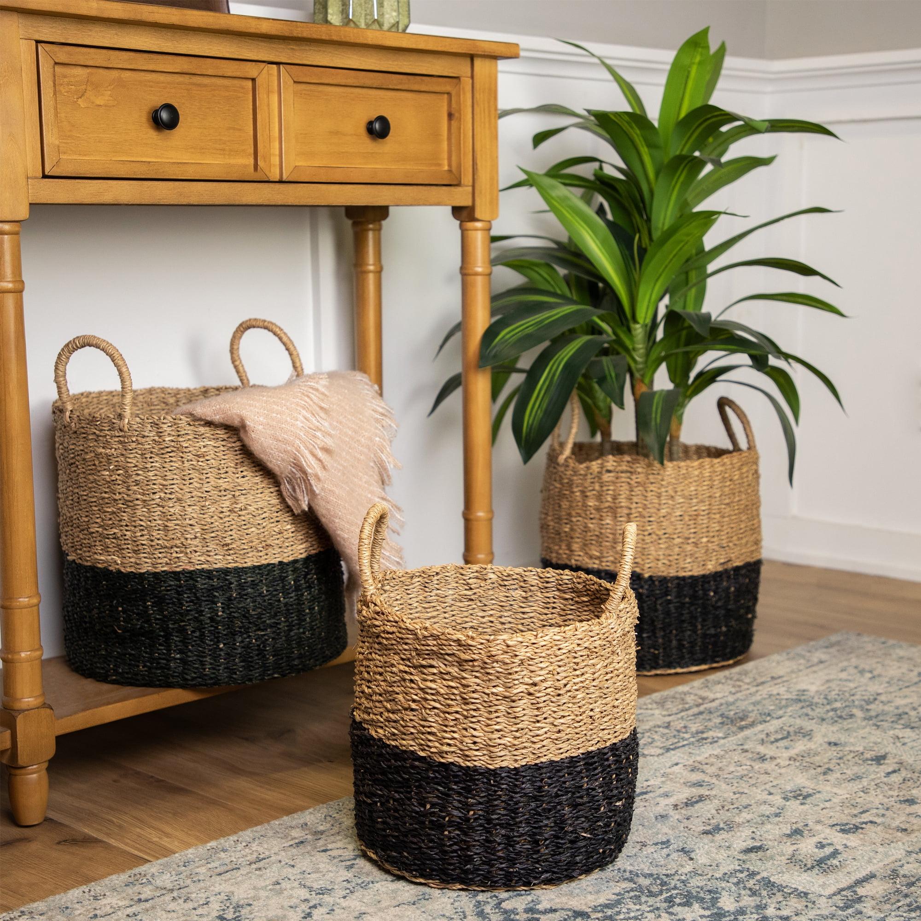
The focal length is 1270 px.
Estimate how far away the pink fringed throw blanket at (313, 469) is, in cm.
160.0
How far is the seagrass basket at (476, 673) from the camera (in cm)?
125.5
